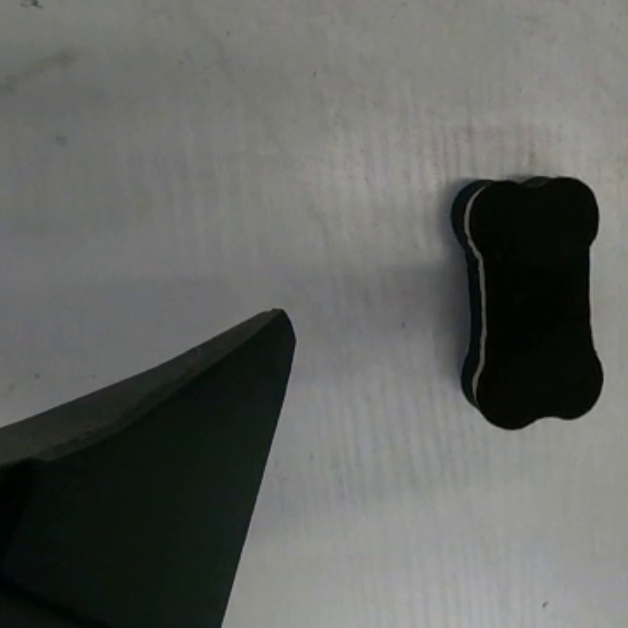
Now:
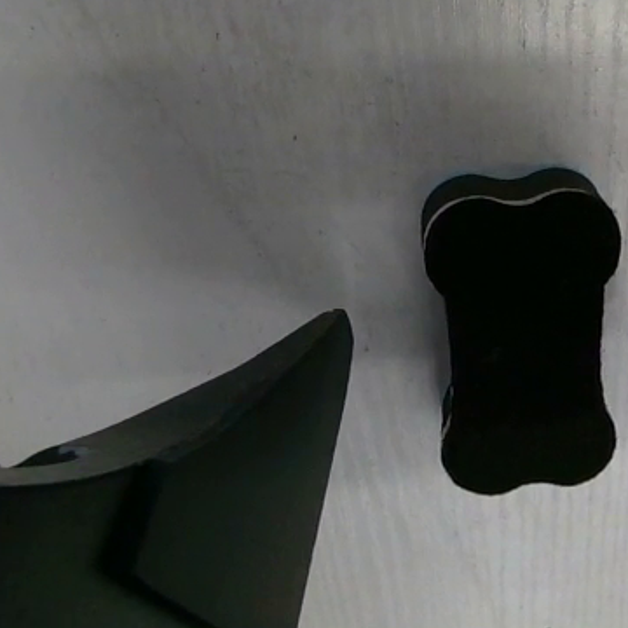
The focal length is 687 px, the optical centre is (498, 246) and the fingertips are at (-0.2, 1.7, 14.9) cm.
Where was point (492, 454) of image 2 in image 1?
[512, 391]
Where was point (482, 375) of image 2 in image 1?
[508, 319]
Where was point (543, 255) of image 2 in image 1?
[549, 223]
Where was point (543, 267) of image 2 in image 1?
[550, 233]
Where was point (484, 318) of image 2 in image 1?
[510, 272]
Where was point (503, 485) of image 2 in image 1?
[520, 421]
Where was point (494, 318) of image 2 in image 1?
[517, 272]
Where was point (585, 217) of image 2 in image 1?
[576, 196]
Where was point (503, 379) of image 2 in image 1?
[523, 322]
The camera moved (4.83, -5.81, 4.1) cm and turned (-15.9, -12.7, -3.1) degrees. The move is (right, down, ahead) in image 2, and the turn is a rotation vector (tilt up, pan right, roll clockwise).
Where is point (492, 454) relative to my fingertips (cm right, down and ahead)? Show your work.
In image 1: (512, 391)
Lens distortion: small
With the camera's turn undone = (512, 391) rotated by (15.9, 12.7, 3.1) degrees = (664, 204)
Parallax in y = 204 - 454 = -250 px
Pixels from centre = 204 - 246 = -42 px
Depth = (focal length * move down - pixels from centre * move ahead) / parallax = (687 * (-5.81) - (-42) * 4.1) / (-250) = (-3991.47 - (-172.2)) / (-250) = -3819.27 / (-250) = 15.3 cm
Right of the camera = (x - centre x) * depth / focal length = (492 - 498) * 15.3 / 687 = -0.1 cm
Down from the camera = (y - centre y) * depth / focal length = (454 - 246) * 15.3 / 687 = 4.6 cm
From the fingertips = (right, down, depth) - fingertips = (-0.1, 4.6, 15.3) - (-0.2, 1.7, 14.9) = (0.1, 2.9, 0.4) cm
Between the fingers? no
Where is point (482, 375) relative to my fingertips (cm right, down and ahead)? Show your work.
In image 1: (508, 319)
Lens distortion: small
With the camera's turn undone = (508, 319) rotated by (15.9, 12.7, 3.1) degrees = (666, 130)
Parallax in y = 130 - 375 = -245 px
Pixels from centre = 130 - 246 = -116 px
Depth = (focal length * move down - pixels from centre * move ahead) / parallax = (687 * (-5.81) - (-116) * 4.1) / (-245) = (-3991.47 - (-475.6)) / (-245) = -3515.87 / (-245) = 14.4 cm
Right of the camera = (x - centre x) * depth / focal length = (482 - 498) * 14.4 / 687 = -0.3 cm
Down from the camera = (y - centre y) * depth / focal length = (375 - 246) * 14.4 / 687 = 2.7 cm
From the fingertips = (right, down, depth) - fingertips = (-0.3, 2.7, 14.4) - (-0.2, 1.7, 14.9) = (-0.1, 1.0, -0.5) cm
Between the fingers? yes
